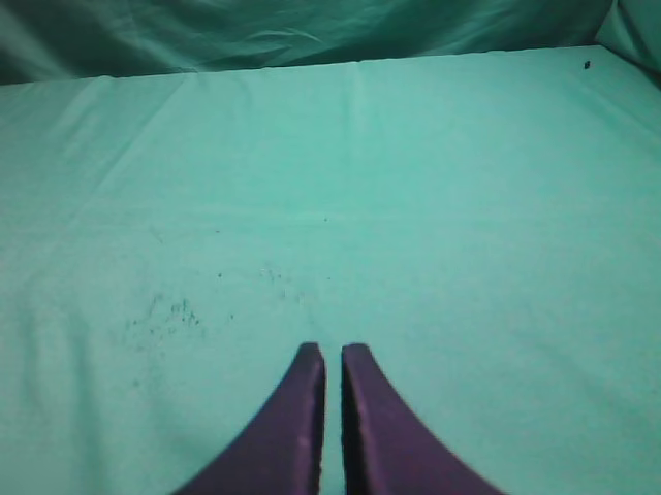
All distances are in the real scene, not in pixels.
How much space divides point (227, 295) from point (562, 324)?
8.18 inches

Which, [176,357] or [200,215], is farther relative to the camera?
[200,215]

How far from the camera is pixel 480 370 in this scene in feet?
0.90

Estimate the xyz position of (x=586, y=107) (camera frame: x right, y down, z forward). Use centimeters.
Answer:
(24.7, -11.9, 49.9)

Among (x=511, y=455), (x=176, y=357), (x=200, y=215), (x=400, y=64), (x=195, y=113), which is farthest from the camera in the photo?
(x=400, y=64)

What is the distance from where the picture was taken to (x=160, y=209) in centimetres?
43.4

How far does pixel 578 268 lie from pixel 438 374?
12.6 cm

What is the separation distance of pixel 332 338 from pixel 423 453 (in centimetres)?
23.0

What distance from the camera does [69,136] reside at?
0.58m

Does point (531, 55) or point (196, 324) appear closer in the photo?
point (196, 324)

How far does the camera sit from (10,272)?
0.39 metres

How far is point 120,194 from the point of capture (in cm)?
46.2

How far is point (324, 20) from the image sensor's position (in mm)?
673

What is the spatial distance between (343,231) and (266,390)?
0.14 meters

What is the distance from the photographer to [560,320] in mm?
295

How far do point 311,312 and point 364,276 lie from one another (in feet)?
0.15

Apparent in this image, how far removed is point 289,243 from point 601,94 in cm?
36.9

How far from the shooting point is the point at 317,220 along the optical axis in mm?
398

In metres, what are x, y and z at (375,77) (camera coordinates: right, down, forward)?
(0.052, -0.184, 0.615)

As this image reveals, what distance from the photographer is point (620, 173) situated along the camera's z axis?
406mm

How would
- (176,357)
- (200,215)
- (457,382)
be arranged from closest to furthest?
(457,382)
(176,357)
(200,215)

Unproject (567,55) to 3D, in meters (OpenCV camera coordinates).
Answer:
(0.281, -0.209, 0.612)

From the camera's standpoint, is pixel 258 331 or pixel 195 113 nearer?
pixel 258 331
